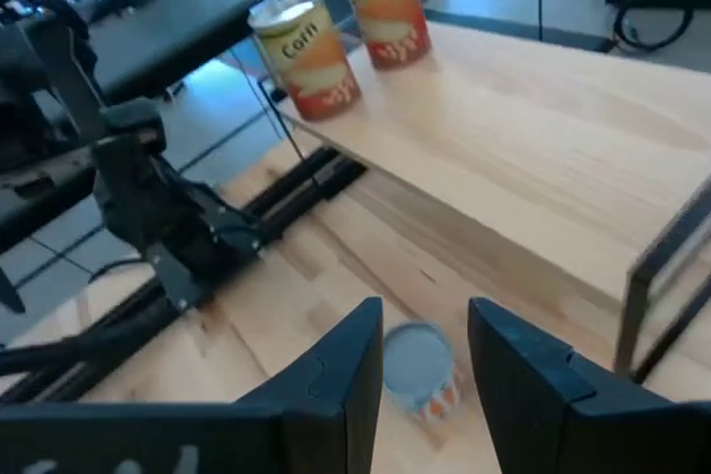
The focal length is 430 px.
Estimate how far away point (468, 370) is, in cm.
37.2
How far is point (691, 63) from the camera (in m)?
1.629
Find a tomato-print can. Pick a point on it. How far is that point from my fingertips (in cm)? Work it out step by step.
Where the fingertips would meet: at (433, 313), depth ≈ 10.9 cm
Tomato-print can: at (418, 361), depth ≈ 33.5 cm
Forward = object depth - fingertip depth = 33.5 - 10.9 = 22.6 cm
Right of the fingertips ≈ 1.0 cm
Down from the fingertips ≈ 7.6 cm
Total distance = √(forward² + right² + down²) = √(22.6² + 1.0² + 7.6²) = 23.9 cm
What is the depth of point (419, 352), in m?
0.340
